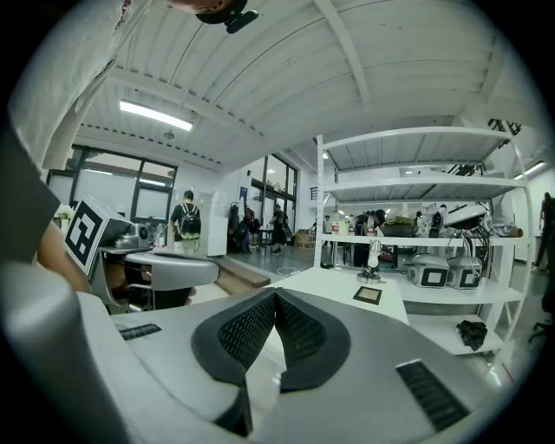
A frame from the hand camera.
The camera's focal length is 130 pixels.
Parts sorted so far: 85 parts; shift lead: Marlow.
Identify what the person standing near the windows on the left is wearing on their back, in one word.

Backpack

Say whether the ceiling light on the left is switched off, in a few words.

No, it's lit.

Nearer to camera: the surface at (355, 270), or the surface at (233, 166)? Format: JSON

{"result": "surface at (355, 270)"}

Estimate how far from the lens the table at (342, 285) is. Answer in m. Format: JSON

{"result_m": 0.62}

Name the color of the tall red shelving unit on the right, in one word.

White

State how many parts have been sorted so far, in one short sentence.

So far, 85 parts have been sorted.

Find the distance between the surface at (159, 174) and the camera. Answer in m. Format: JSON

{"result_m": 2.58}

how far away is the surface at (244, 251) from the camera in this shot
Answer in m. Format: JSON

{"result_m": 3.77}

